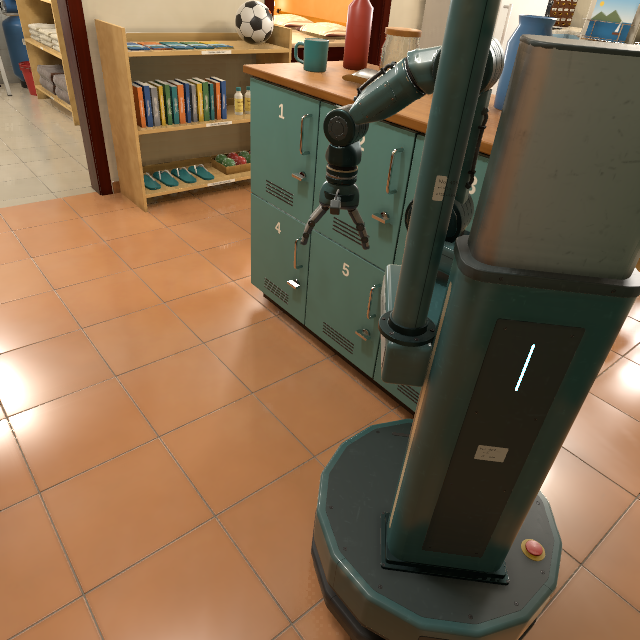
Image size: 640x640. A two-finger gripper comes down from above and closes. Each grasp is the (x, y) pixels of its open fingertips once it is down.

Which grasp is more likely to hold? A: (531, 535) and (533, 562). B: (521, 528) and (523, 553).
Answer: A

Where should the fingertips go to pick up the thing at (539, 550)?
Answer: [[530, 535], [536, 562]]

